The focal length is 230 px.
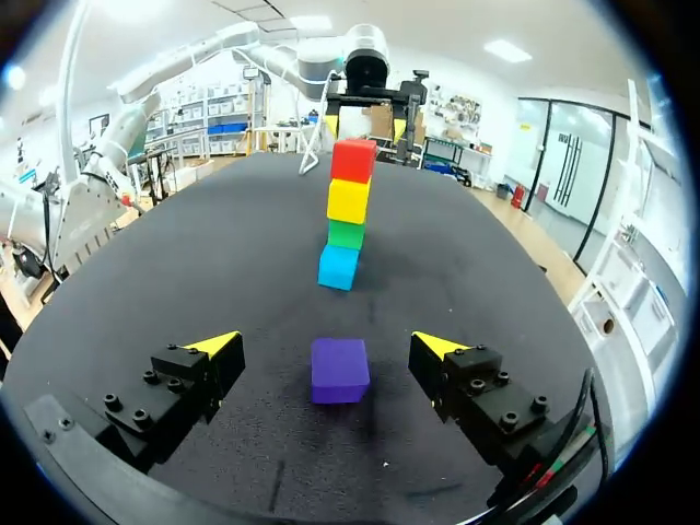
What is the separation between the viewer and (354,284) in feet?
0.69

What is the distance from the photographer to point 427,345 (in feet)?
0.28

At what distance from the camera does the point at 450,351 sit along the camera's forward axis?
0.08 meters

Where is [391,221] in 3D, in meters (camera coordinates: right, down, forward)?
(0.083, -0.049, 0.331)

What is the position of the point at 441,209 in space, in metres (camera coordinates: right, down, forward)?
(0.203, -0.086, 0.401)

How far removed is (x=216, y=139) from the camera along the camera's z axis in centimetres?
405.1

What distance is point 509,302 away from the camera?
0.20 m

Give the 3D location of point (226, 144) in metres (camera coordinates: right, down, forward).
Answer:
(-2.269, -2.315, 4.106)

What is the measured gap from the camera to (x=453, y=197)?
0.48m

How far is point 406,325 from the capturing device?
176mm

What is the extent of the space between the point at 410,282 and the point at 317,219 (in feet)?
0.52

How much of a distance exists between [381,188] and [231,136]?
4.81 metres

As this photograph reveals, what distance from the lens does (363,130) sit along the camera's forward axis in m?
3.82

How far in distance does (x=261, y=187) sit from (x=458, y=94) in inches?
191.70

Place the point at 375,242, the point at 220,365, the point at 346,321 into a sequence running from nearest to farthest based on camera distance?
1. the point at 220,365
2. the point at 346,321
3. the point at 375,242

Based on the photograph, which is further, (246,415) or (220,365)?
(246,415)

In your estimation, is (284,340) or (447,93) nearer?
(284,340)

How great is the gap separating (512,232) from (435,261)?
3096mm

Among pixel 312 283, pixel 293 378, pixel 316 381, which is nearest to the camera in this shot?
pixel 316 381

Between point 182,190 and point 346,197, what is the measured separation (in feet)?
1.31

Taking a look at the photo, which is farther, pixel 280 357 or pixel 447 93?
pixel 447 93

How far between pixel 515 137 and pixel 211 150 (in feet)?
21.60

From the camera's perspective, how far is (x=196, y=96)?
3.52 meters
